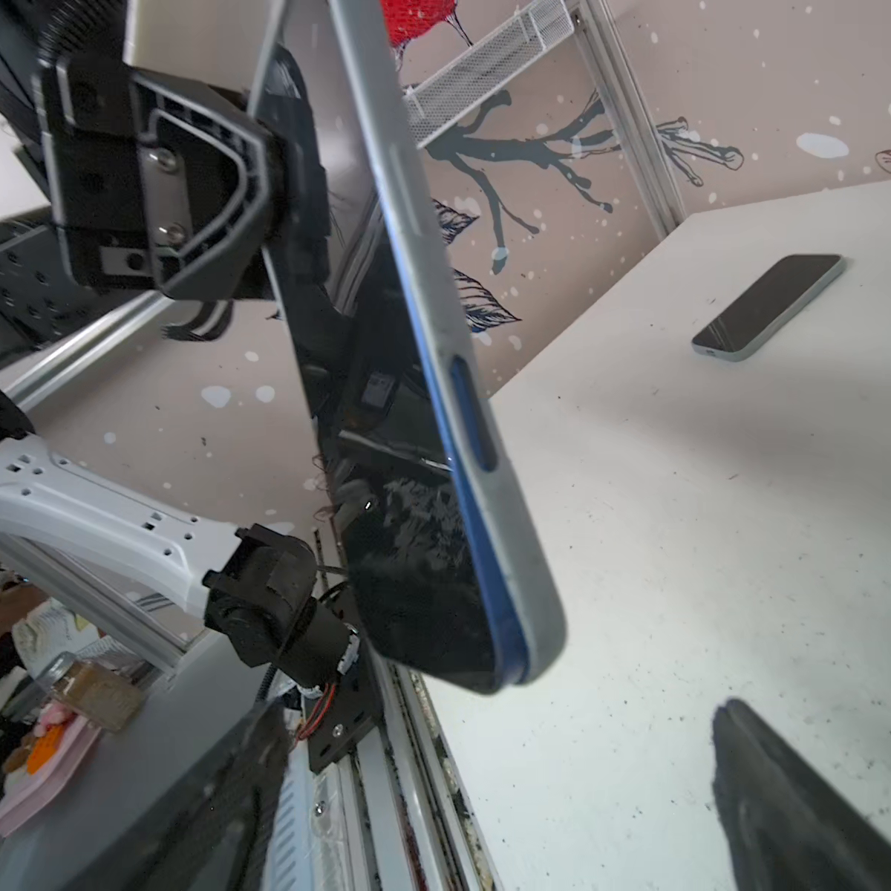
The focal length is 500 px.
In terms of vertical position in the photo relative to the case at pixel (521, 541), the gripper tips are further down.
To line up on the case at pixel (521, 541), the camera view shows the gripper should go up.
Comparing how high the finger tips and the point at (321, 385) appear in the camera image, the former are lower.
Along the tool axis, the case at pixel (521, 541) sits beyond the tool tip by 1.6 centimeters.
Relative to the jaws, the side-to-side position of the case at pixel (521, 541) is 0.5 centimeters right.
